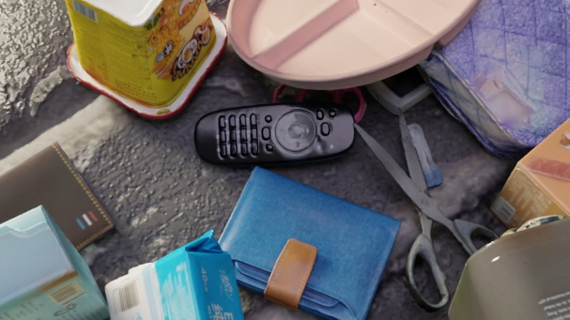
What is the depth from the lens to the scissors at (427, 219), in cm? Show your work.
Opposite edges: (366, 131), (427, 310)
True size across the line of sight ≈ 15.3 cm
Apparent size = √((427 − 366)² + (310 − 131)²) = 189 px
Focal length ≈ 860 px
Distance from the camera = focal length × true size ÷ apparent size = 860 × 15.3 ÷ 189 = 69.6 cm
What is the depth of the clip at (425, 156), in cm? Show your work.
Opposite edges: (413, 123), (436, 187)
True size across the line of sight ≈ 5.7 cm
Apparent size = √((436 − 413)² + (187 − 123)²) = 68 px
Distance from the camera = focal length × true size ÷ apparent size = 860 × 5.7 ÷ 68 = 72.1 cm
